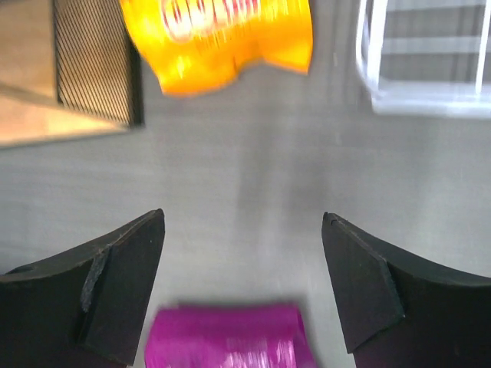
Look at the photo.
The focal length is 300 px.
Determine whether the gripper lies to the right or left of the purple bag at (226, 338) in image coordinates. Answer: right
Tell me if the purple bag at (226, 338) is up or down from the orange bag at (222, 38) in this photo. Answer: down
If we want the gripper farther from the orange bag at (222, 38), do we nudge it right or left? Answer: right
